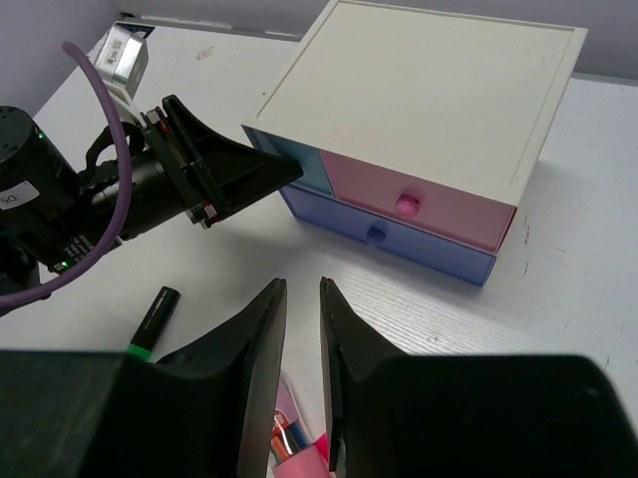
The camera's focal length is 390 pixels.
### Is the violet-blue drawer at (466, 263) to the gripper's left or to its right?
right

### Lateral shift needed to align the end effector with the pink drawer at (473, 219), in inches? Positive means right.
+4.7

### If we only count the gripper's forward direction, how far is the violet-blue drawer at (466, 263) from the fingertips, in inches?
5.2

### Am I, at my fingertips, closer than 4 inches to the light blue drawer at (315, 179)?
no

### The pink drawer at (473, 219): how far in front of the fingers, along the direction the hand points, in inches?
4.6

